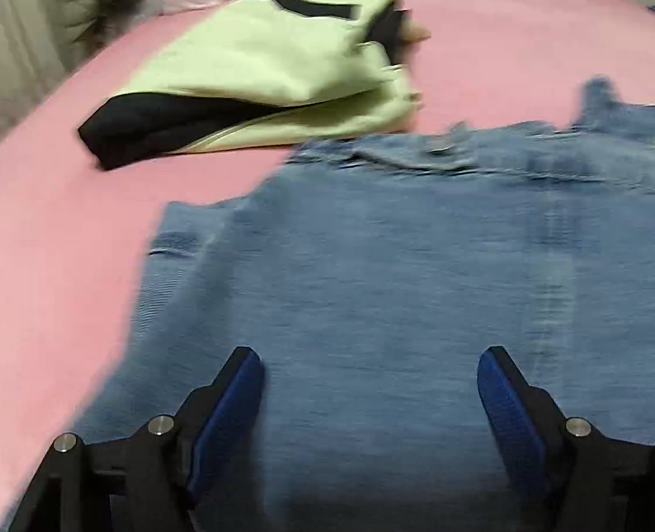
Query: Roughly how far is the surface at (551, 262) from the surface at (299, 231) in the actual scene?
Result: 10.5 cm
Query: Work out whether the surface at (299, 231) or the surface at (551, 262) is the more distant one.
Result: the surface at (299, 231)
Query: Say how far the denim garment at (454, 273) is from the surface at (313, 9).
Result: 32.5 cm
